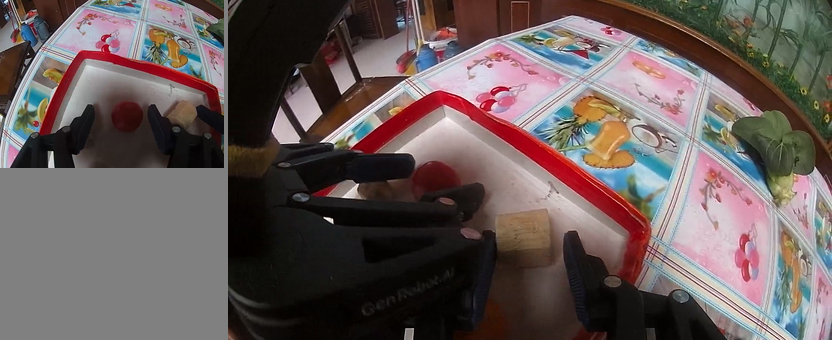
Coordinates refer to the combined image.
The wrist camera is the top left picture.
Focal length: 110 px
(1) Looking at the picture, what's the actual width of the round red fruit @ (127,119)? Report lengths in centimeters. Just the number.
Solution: 3.0
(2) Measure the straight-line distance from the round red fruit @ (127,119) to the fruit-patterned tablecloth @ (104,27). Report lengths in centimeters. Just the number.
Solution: 17.0
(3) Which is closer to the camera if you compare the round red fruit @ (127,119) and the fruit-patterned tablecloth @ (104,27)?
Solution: round red fruit
